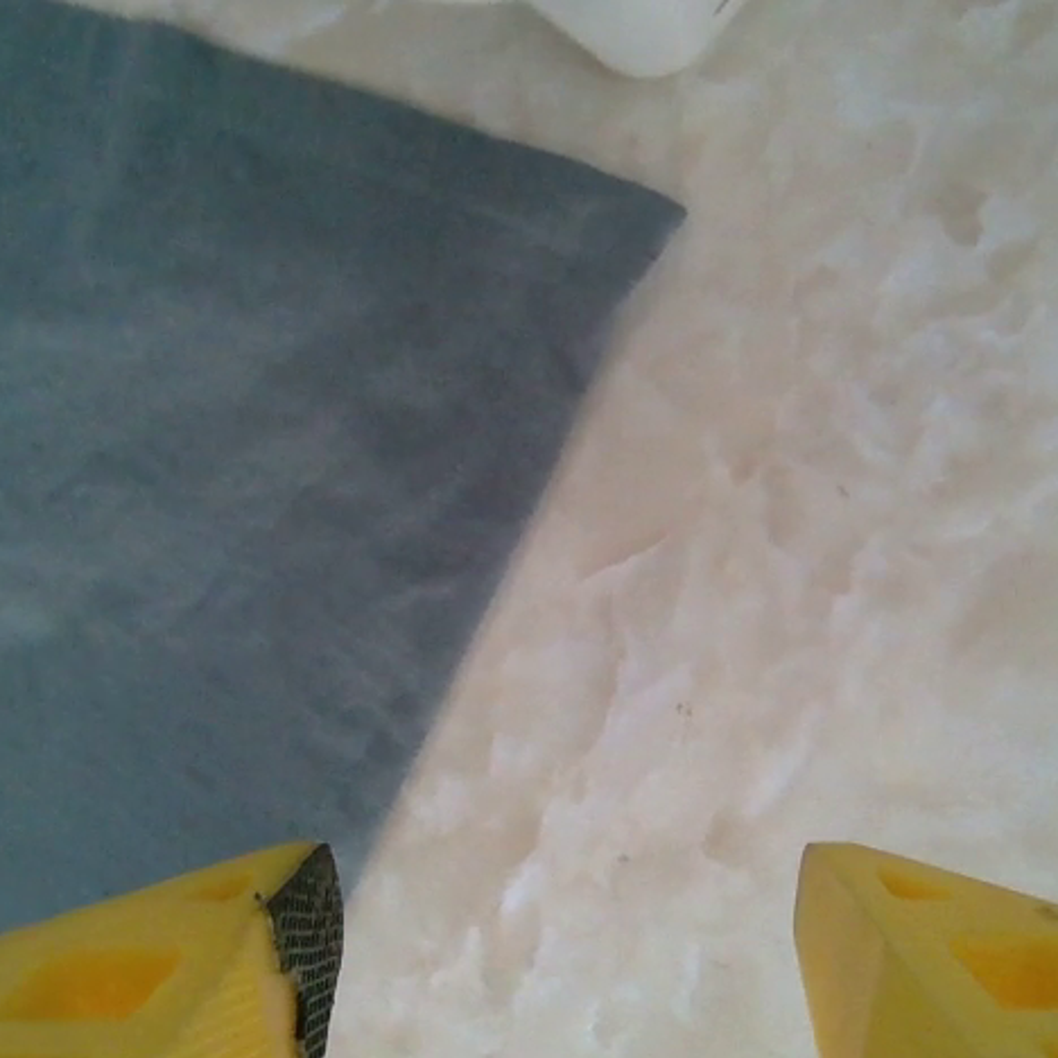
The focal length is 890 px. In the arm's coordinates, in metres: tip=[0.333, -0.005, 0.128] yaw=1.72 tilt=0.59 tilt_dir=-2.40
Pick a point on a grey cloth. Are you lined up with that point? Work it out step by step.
Grey cloth: at (222, 340)
Spot straight below the gripper: (742, 720)
Gap right in the picture ≈ -0.145 m
Gap up in the picture ≈ 0.101 m
Picture right, in the arm's axes = (cos(yaw), sin(yaw)) = (cos(1.72), sin(1.72)) = (-0.149, 0.989)
Picture up, in the arm's axes = (-sin(yaw), cos(yaw)) = (-0.989, -0.149)
Move = gap right × picture right + gap up × picture up = -0.145 × (-0.149, 0.989) + 0.101 × (-0.989, -0.149) = (-0.078, -0.158) m
Goal = tip + move = (0.333, -0.005) + (-0.078, -0.158) = (0.255, -0.163) m
Distance to move = √((-0.078)² + (-0.158)²) = 0.176 m
Lined up (within 0.02 m)? 0.176 ≥ 0.02, so no
